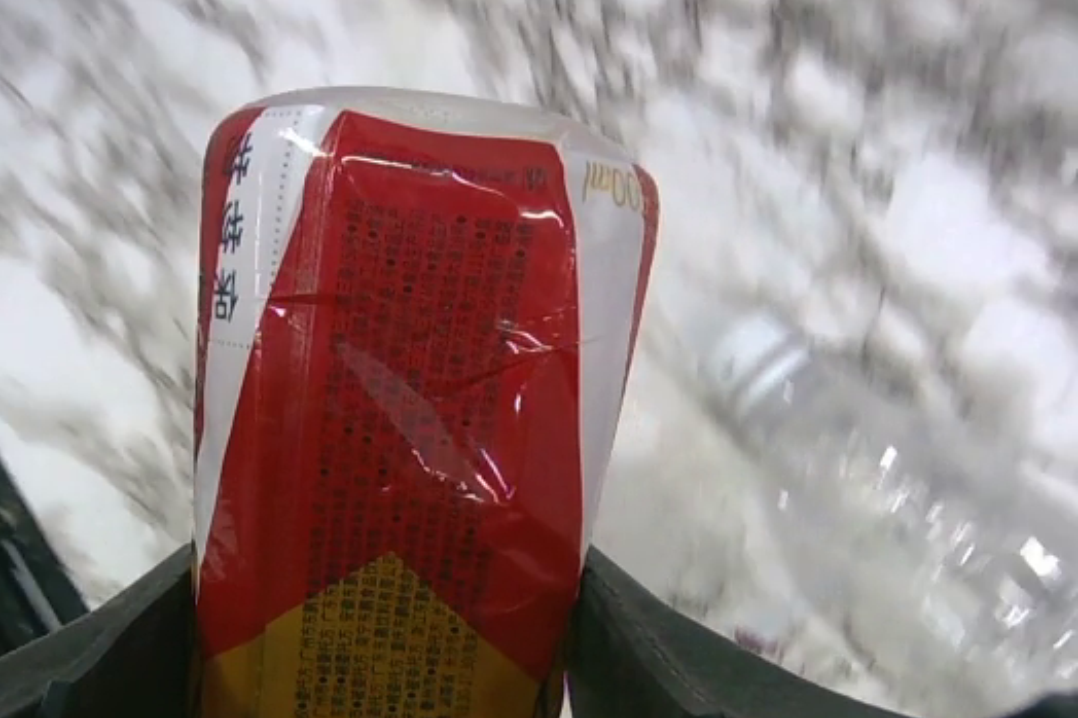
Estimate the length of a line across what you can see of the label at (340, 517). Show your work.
Real span: about 5.6 cm
Edge pixels: (194, 510), (591, 530)
Apparent span = sqrt((591 - 194)^2 + (530 - 510)^2) = 398 px
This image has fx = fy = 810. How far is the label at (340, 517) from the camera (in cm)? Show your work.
Depth = focal length * real span / apparent span = 810 * 5.6 / 398 = 11.4 cm
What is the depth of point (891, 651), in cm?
26.6
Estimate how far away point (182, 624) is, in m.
0.12
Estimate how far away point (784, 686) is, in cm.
7.9
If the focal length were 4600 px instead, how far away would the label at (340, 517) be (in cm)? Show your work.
Depth = focal length * real span / apparent span = 4600 * 5.6 / 398 = 64.7 cm
